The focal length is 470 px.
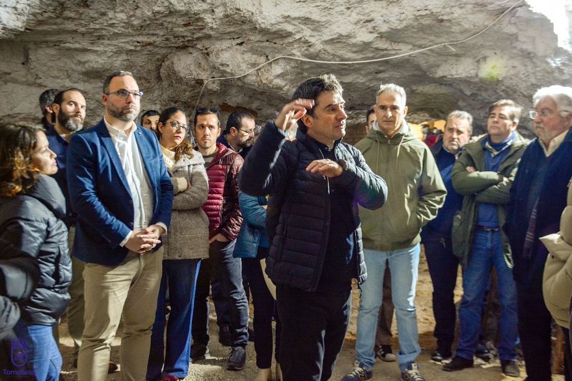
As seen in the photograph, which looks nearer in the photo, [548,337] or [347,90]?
[548,337]

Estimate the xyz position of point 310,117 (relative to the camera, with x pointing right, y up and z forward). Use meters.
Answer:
(0.13, 0.40, 2.55)

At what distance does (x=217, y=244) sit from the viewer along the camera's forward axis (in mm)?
3865

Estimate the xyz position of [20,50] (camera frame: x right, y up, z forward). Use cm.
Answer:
(-275, 145, 487)

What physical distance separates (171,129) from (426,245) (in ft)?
8.13

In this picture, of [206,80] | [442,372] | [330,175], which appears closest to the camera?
[330,175]

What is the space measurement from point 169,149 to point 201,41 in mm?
1713

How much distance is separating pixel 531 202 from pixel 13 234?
3.27 metres

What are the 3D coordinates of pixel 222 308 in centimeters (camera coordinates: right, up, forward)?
(-59, -109, 436)

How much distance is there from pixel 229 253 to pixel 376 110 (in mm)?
1673

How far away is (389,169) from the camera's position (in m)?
3.65

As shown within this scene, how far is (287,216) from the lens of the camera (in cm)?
250

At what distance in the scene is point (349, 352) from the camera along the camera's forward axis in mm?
4355

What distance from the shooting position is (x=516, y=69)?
15.1 feet

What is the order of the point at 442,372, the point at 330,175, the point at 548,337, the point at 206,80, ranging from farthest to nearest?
1. the point at 206,80
2. the point at 442,372
3. the point at 548,337
4. the point at 330,175

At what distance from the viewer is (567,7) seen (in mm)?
4246

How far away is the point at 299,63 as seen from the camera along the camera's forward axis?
494 centimetres

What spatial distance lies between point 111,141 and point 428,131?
325 inches

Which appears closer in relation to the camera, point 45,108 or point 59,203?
point 59,203

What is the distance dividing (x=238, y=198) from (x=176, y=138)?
689 millimetres

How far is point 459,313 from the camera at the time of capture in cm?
402

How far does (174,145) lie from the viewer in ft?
12.2

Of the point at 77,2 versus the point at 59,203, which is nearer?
the point at 59,203
